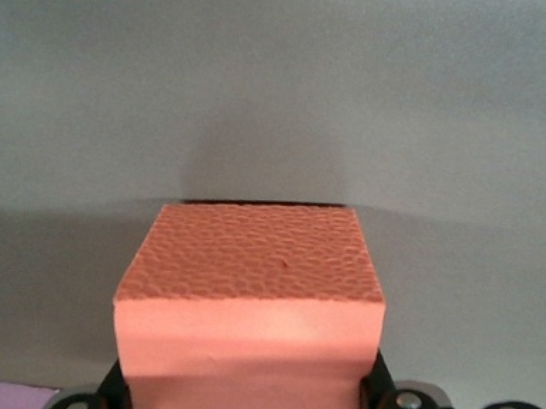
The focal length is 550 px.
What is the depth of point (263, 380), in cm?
12.6
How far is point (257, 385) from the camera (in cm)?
12.7
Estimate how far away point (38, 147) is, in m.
0.17
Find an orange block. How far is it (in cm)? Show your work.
Pixel: (250, 305)
Edge pixels: (117, 345), (377, 345)
Apparent size = 377 - 117 = 260 px
Real size: about 5.9 cm
Distance = focal length * real size / apparent size = 550 * 5.9 / 260 = 12.5 cm
